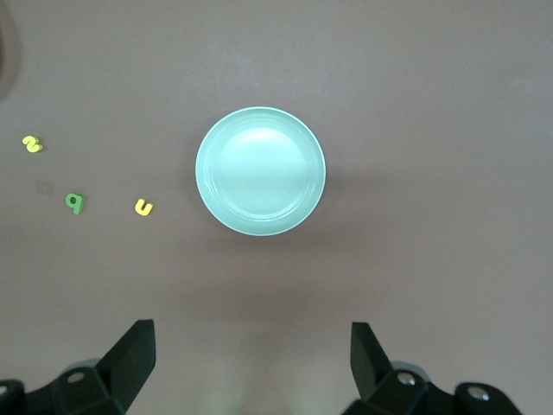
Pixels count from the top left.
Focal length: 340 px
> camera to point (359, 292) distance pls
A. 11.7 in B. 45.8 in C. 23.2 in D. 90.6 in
C
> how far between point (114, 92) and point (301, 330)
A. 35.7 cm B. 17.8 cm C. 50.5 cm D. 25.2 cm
C
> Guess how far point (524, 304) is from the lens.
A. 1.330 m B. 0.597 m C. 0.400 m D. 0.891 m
B
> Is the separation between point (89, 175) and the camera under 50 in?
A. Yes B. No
A
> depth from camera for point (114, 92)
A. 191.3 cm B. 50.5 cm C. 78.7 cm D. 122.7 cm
B
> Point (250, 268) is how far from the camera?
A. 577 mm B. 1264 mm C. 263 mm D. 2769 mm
A
